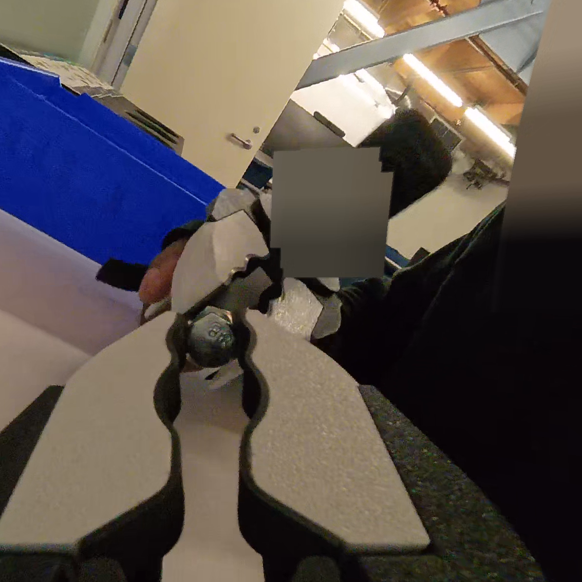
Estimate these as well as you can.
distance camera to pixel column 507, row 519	26.5 cm.
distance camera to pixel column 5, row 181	32.8 cm.
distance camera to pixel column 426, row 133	23.3 cm.
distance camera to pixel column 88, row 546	5.3 cm.
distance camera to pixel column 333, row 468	7.6 cm.
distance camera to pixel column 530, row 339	30.7 cm.
